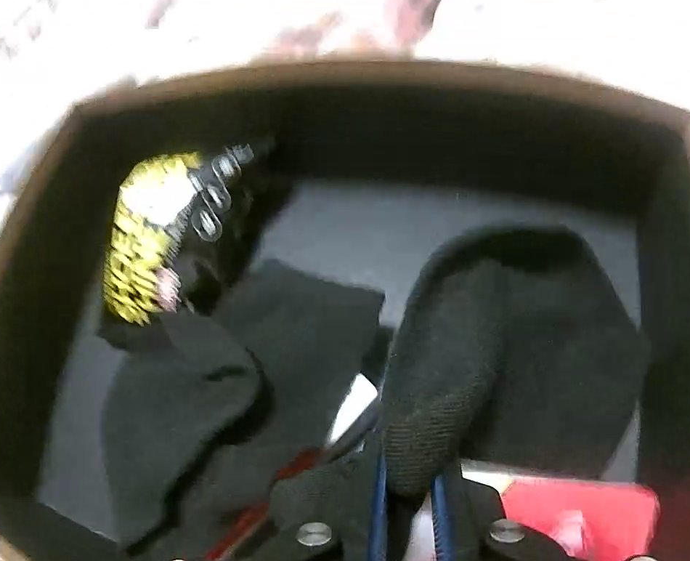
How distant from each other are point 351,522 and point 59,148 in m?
0.252

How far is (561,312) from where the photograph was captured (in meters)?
0.141

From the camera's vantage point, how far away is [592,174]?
0.529 feet

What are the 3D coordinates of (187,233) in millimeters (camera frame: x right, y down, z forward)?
(-71, -22, 191)

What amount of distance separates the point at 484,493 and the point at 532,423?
56mm

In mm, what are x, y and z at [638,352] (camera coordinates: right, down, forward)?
(105, 24, 134)

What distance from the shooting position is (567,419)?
129mm

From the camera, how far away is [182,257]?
0.189 metres

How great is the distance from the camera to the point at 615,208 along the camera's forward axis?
16.6 cm

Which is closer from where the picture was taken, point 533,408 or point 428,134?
point 533,408

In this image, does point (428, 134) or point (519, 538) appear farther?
point (428, 134)

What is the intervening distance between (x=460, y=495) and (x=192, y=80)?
0.658 feet

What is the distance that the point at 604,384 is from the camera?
132mm

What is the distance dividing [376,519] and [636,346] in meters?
0.118

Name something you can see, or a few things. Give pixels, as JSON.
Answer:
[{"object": "black sock", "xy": [445, 364]}]

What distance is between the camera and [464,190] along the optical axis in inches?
7.47

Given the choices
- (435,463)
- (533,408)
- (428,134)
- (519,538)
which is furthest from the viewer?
(428,134)

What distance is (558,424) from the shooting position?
0.129m
